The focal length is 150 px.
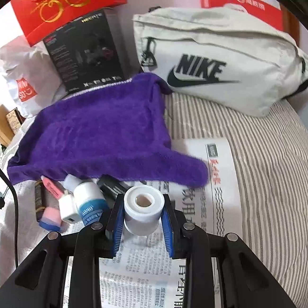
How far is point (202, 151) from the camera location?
192mm

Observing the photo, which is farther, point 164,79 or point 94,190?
point 164,79

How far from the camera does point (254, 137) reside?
0.203m

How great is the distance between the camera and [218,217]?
0.140 m

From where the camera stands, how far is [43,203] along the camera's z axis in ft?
0.567

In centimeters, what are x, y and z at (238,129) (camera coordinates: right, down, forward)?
(14.6, -4.3, 21.7)

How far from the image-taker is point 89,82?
381mm

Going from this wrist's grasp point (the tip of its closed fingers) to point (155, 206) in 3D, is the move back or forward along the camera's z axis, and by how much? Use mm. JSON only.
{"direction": "back", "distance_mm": 29}

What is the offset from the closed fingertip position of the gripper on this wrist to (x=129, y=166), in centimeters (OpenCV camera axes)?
(-2.0, -2.9, 4.2)

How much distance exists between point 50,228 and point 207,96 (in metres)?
0.339

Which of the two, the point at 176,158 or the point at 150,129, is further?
the point at 150,129

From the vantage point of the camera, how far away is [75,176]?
0.189 metres

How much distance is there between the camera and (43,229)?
0.493 feet

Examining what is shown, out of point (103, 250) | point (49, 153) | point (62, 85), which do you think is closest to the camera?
point (103, 250)

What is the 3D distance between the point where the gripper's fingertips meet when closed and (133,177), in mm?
59

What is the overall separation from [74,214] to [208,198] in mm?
160

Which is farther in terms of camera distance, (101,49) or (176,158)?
(101,49)

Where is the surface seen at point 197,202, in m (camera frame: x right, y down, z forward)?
(0.051, 0.055, 0.156)

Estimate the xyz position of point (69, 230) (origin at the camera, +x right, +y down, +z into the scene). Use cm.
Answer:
(-11.2, 10.2, 15.1)

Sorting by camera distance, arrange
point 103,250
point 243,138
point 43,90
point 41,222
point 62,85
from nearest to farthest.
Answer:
point 103,250
point 41,222
point 243,138
point 43,90
point 62,85

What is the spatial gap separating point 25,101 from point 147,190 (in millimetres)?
510

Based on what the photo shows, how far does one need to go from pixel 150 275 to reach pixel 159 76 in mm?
325

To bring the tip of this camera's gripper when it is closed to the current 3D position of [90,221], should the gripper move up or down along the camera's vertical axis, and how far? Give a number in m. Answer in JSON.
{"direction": "down", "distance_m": 0.026}

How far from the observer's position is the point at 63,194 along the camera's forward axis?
0.174 metres

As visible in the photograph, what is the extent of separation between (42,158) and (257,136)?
412 millimetres

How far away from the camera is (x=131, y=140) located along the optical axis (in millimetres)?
224

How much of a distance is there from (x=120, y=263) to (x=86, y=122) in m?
0.263
